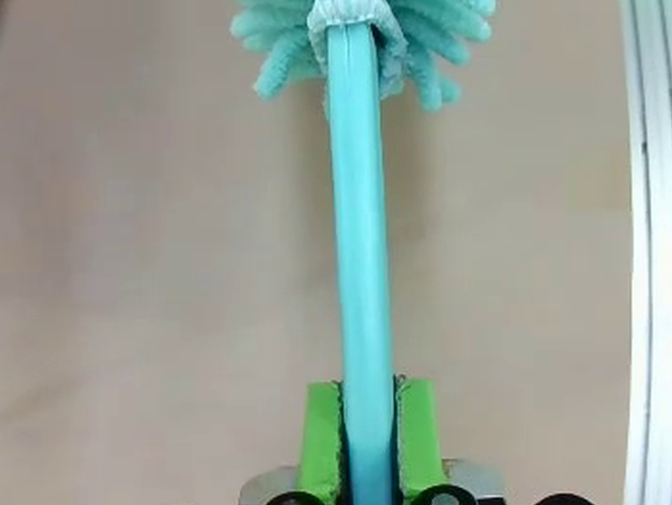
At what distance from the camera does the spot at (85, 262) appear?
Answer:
Roughly 38.0 cm from the viewpoint.
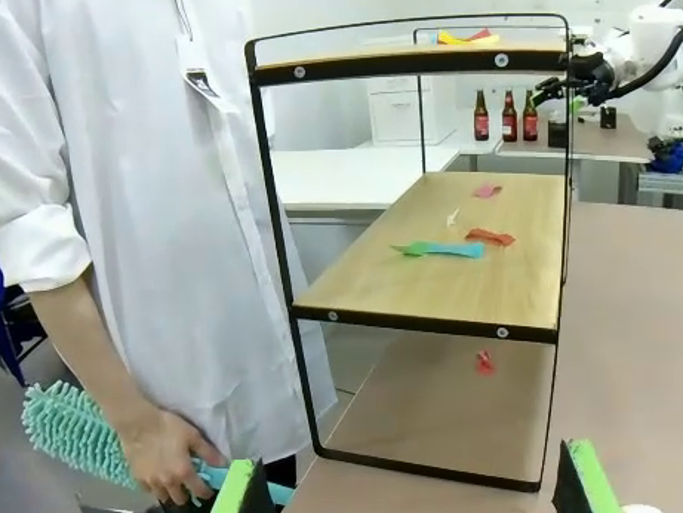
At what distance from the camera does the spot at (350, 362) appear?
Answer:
Roughly 207.3 cm from the viewpoint.
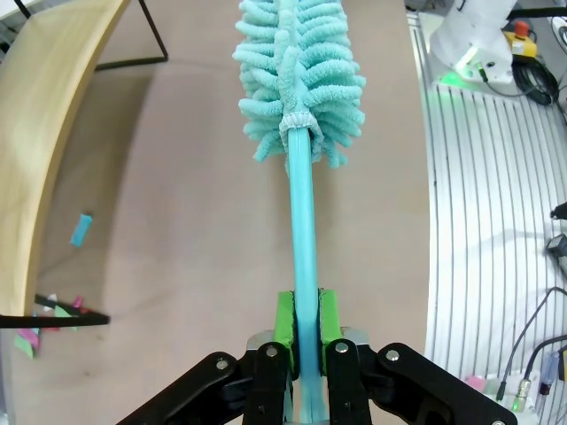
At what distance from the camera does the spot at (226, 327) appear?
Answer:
Roughly 35.4 cm from the viewpoint.
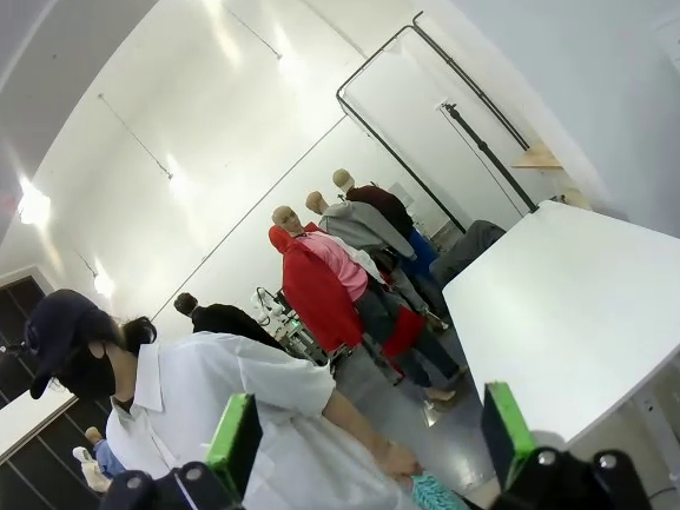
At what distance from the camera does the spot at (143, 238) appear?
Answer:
Roughly 532.5 cm from the viewpoint.
